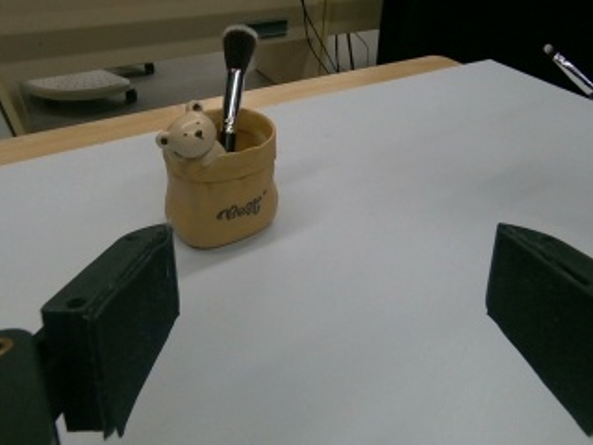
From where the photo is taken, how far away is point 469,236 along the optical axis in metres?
0.322

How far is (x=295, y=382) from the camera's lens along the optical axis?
0.729ft

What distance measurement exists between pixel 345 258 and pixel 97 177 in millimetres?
235

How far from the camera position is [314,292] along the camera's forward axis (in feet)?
0.890

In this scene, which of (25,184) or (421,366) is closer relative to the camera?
(421,366)

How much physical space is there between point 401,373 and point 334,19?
5.628 feet

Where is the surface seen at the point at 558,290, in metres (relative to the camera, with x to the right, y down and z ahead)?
(0.049, 0.013, 0.074)

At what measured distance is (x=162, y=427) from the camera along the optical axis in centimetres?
20.0

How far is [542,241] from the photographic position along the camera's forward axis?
84 millimetres

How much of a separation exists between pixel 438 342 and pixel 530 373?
0.053 metres

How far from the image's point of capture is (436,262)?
0.977ft

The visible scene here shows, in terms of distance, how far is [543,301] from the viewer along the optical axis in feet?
0.256

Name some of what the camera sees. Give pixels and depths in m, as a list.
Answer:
- bigger brush (236,78): 0.290 m
- tan cup (219,182): 0.263 m

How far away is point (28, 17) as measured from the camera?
114.1 cm

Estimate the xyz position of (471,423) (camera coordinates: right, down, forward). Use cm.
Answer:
(9.1, 10.5, 20.9)

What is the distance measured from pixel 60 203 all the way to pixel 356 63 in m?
1.958

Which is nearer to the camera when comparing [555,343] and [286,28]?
[555,343]

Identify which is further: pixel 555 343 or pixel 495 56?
pixel 495 56
